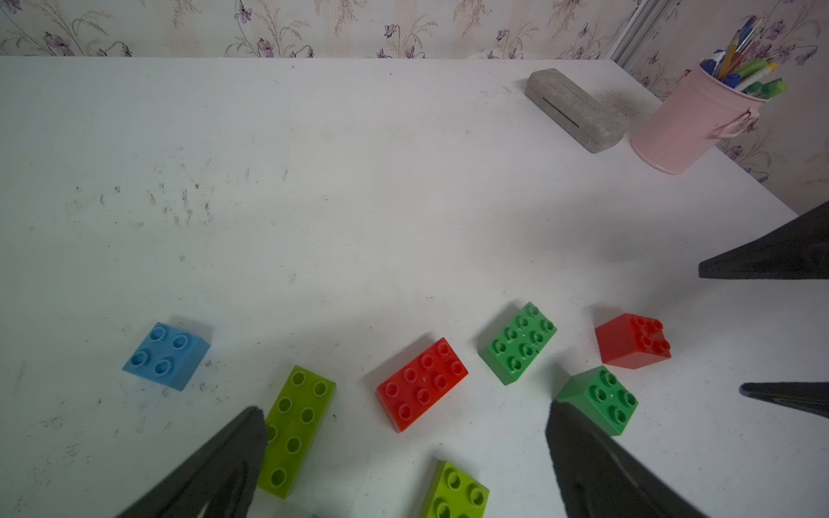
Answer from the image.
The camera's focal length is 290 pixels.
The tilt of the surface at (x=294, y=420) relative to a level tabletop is 2°.
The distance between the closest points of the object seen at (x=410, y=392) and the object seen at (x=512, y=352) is 22 mm.
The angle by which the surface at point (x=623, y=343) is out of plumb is 9°.
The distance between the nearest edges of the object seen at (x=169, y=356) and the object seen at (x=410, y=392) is 118 mm.
